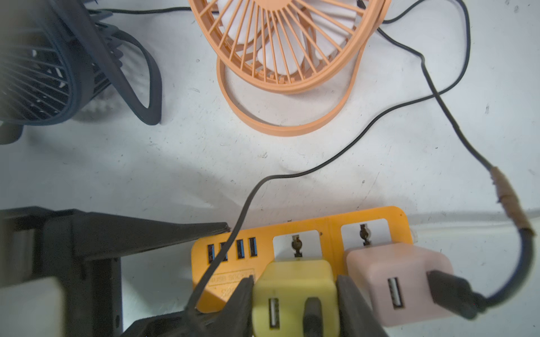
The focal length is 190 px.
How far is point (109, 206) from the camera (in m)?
0.17
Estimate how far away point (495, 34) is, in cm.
20.0
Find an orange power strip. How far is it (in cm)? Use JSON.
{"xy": [250, 254], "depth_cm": 13.9}
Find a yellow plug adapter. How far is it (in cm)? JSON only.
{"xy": [295, 290], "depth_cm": 7.8}
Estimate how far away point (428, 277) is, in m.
0.09
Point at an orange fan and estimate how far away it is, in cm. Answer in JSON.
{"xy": [285, 43], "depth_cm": 13.5}
